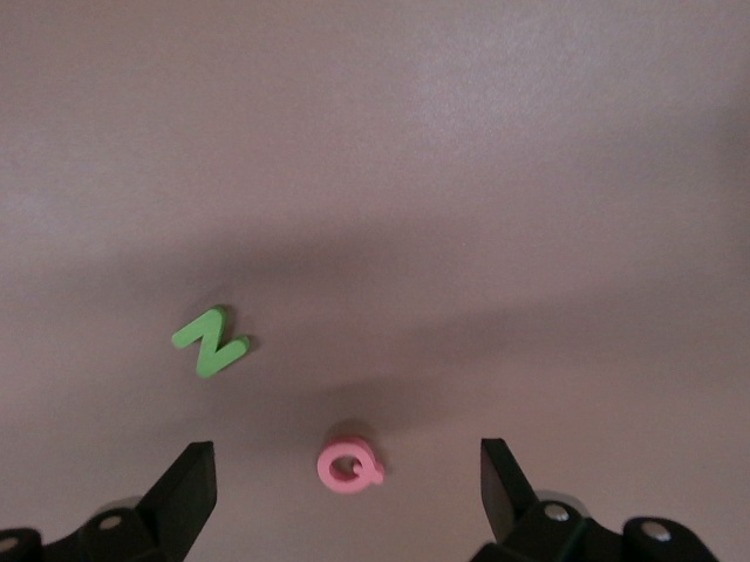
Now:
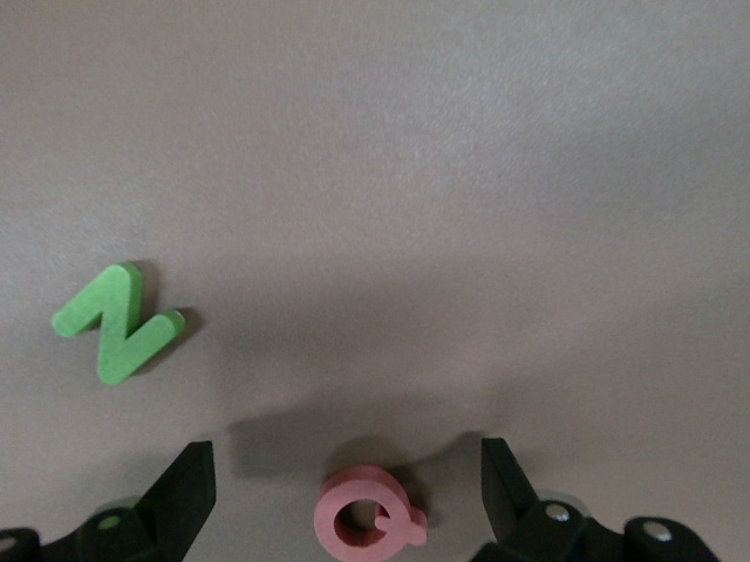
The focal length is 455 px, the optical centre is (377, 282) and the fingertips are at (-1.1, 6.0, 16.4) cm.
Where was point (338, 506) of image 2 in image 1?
[331, 458]
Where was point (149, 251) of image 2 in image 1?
[233, 299]
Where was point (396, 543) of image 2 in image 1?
[365, 482]
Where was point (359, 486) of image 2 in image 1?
[344, 446]
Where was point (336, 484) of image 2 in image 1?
[331, 444]
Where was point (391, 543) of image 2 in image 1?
[362, 482]
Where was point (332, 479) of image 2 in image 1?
[330, 441]
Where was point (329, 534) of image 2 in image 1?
[326, 474]
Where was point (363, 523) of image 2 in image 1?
[346, 469]
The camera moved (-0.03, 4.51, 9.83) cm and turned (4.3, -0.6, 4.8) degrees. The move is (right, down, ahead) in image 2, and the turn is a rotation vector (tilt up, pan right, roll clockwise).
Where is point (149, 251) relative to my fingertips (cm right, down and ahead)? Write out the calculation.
Match in image 1: (233, 299)
Lens distortion: small
Without the rotation = (233, 299) rotated by (-4.3, 0.6, -4.8) degrees = (241, 345)
Disparity in y = 345 - 251 = 94 px
Pixels from centre = 345 - 282 = 63 px
Depth = (focal length * move down - pixels from centre * move ahead) / disparity = (455 * 4.51 - 63 * 9.83) / 94 = (2052.05 - 619.29) / 94 = 1432.76 / 94 = 15.2 cm
Right of the camera = (x - centre x) * depth / focal length = (149 - 377) * 15.2 / 455 = -7.6 cm
Down from the camera = (y - centre y) * depth / focal length = (251 - 282) * 15.2 / 455 = -1.0 cm
From the fingertips = (right, down, depth) - fingertips = (-7.6, -1.0, 15.2) - (-1.1, 6.0, 16.4) = (-6.5, -7.0, -1.2) cm
Between the fingers? no
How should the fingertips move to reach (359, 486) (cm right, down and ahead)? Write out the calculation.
Match in image 1: (344, 446)
Lens distortion: small
Without the rotation = (344, 446) rotated by (-4.3, 0.6, -4.8) degrees = (364, 488)
Disparity in x = 364 - 359 = 5 px, too small to triangulate
Estimated depth ~ 14.5 cm
Right of the camera = (x - centre x) * depth / focal length = (359 - 377) * 14.5 / 455 = -0.6 cm
Down from the camera = (y - centre y) * depth / focal length = (486 - 282) * 14.5 / 455 = 6.5 cm
From the fingertips = (right, down, depth) - fingertips = (-0.6, 6.5, 14.5) - (-1.1, 6.0, 16.4) = (0.5, 0.5, -1.9) cm
Between the fingers? yes
